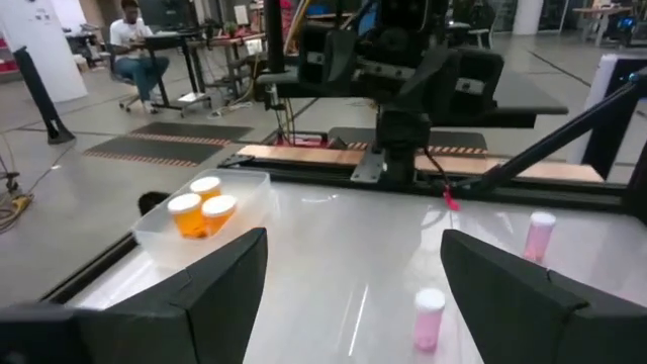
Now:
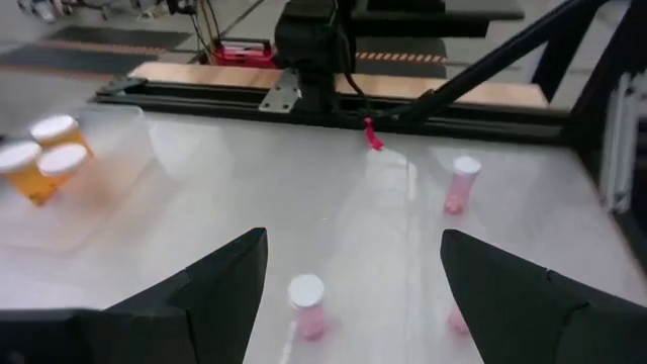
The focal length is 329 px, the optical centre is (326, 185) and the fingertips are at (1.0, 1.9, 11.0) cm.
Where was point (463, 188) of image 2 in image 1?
[541, 239]
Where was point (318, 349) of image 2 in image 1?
[433, 360]
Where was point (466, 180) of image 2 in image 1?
[544, 231]
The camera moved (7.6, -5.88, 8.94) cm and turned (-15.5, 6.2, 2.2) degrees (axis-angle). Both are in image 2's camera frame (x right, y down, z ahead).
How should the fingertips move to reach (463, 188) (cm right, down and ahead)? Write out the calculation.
In image 1: (541, 239)
Lens distortion: small
Corrected for the turn = (541, 239) rotated by (15.5, -6.2, -2.2) degrees = (493, 142)
Shift in y = 142 − 188 = -46 px
Pixels from centre = 142 − 185 = -43 px
Depth = (focal length × move down − pixels from centre × move ahead) / shift = (329 × (-5.88) − (-43) × 8.94) / (-46) = (-1934.52 − (-384.42)) / (-46) = -1550.1 / (-46) = 33.7 cm
Right of the camera = (x − centre x) × depth / focal length = (463 − 326) × 33.7 / 329 = 14.0 cm
Down from the camera = (y − centre y) × depth / focal length = (188 − 185) × 33.7 / 329 = 0.3 cm
From the fingertips = (right, down, depth) − fingertips = (14.0, 0.3, 33.7) − (1.0, 1.9, 11.0) = (13.0, -1.6, 22.7) cm
Between the fingers? no
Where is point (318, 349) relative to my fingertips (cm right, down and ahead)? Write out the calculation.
In image 1: (433, 360)
Lens distortion: small
Corrected for the turn = (433, 360) rotated by (15.5, -6.2, -2.2) degrees = (391, 252)
Shift in y = 252 − 349 = -97 px
Pixels from centre = 252 − 185 = 67 px
Depth = (focal length × move down − pixels from centre × move ahead) / shift = (329 × (-5.88) − 67 × 8.94) / (-97) = (-1934.52 − 598.98) / (-97) = -2533.5 / (-97) = 26.1 cm
Right of the camera = (x − centre x) × depth / focal length = (318 − 326) × 26.1 / 329 = -0.6 cm
Down from the camera = (y − centre y) × depth / focal length = (349 − 185) × 26.1 / 329 = 13.0 cm
From the fingertips = (right, down, depth) − fingertips = (-0.6, 13.0, 26.1) − (1.0, 1.9, 11.0) = (-1.6, 11.1, 15.1) cm
Between the fingers? no
